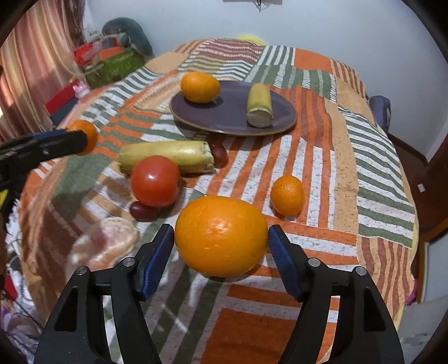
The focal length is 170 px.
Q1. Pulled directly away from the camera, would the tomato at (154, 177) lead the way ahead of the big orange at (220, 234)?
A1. Yes.

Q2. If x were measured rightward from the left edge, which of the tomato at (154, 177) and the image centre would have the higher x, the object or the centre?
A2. The centre.

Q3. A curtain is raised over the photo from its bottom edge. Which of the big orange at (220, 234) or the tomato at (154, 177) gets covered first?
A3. The big orange.

